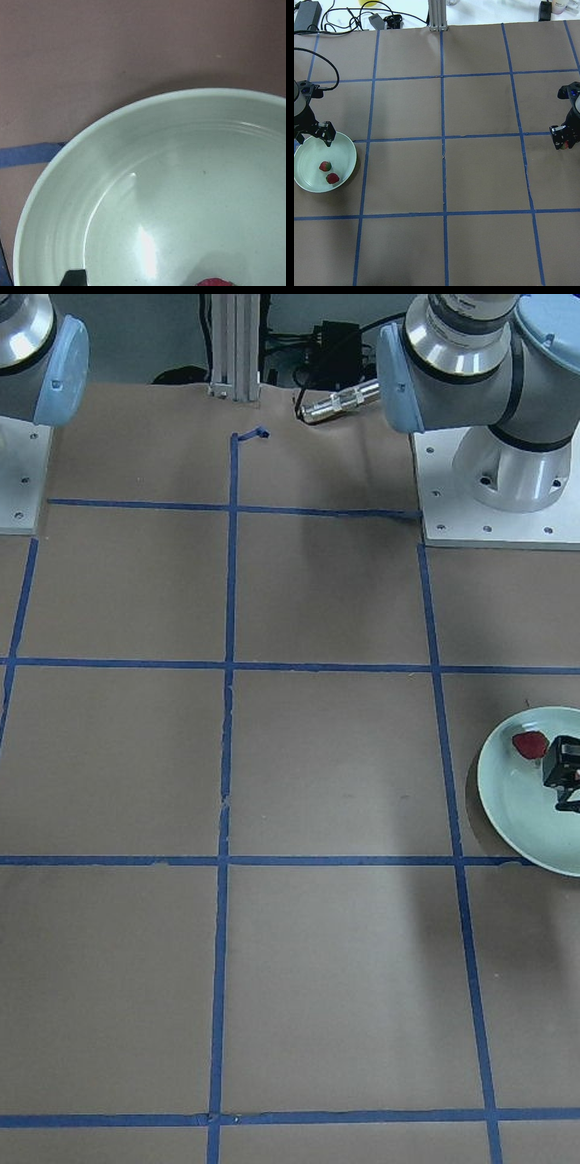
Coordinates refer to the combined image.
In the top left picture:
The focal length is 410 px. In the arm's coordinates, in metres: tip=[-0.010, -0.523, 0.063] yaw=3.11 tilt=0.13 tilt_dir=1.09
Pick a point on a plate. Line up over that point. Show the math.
Plate: pixel (225, 176)
Spot straight below the gripper: (192, 222)
Gap right in the picture ~ 0.016 m
Gap up in the picture ~ 0.025 m
Picture right, in the arm's axes = (cos(yaw), sin(yaw)) = (cos(3.11), sin(3.11)) = (-1.000, 0.032)
Picture up, in the arm's axes = (-sin(yaw), cos(yaw)) = (-0.032, -1.000)
Move = gap right * picture right + gap up * picture up = 0.016 * (-1.000, 0.032) + 0.025 * (-0.032, -1.000) = (-0.017, -0.024) m
Goal = tip + move = (-0.010, -0.523) + (-0.017, -0.024) = (-0.027, -0.547) m
Length of the move = sqrt((-0.017)**2 + (-0.024)**2) = 0.029 m
Lined up already (within 0.02 m)? 0.029 >= 0.02, so no
